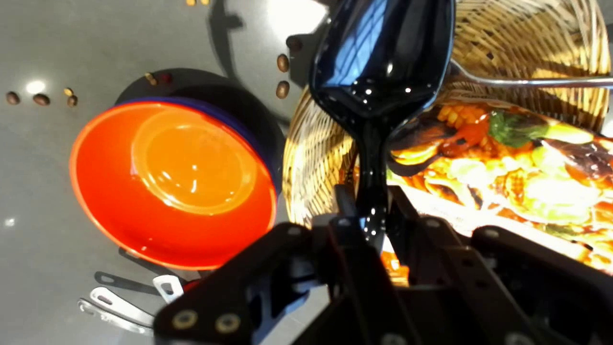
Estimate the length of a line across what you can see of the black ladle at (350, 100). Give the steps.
True span ≈ 4.7 cm
Opposite edges: (309, 86), (406, 121)
Apparent span = sqrt((406 - 309)^2 + (121 - 86)^2) = 103 px
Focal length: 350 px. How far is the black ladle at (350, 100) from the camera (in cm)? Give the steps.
Depth = focal length * true span / apparent span = 350 * 4.7 / 103 = 16.0 cm
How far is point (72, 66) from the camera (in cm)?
25.0
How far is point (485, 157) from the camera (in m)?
0.19
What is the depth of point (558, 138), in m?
0.17
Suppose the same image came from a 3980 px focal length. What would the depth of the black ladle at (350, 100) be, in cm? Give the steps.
Depth = focal length * true span / apparent span = 3980 * 4.7 / 103 = 181.6 cm
